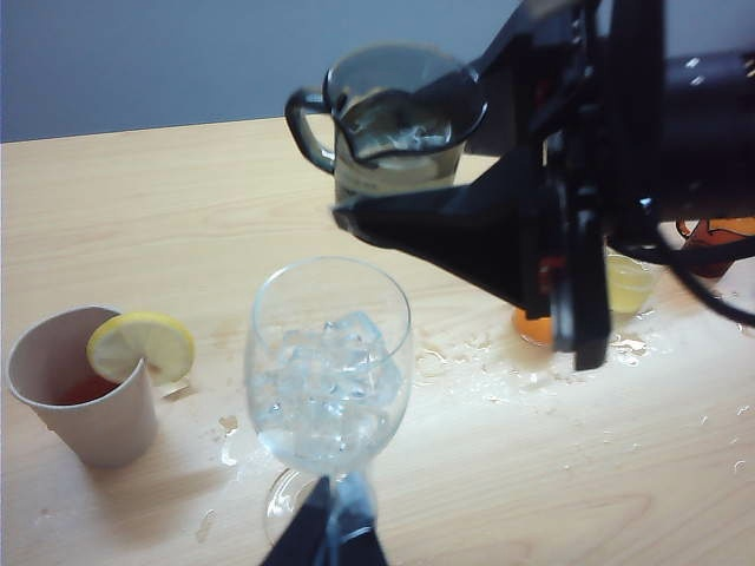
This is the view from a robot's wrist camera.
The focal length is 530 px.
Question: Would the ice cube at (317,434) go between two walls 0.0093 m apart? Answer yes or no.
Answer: no

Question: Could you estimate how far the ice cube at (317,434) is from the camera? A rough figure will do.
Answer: 0.24 m

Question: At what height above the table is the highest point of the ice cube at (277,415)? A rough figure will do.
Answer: 0.15 m

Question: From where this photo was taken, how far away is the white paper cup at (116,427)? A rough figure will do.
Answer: 0.33 m

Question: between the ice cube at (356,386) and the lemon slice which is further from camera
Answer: the lemon slice

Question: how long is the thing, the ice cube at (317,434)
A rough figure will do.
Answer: 0.03 m

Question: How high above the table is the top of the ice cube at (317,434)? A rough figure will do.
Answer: 0.15 m

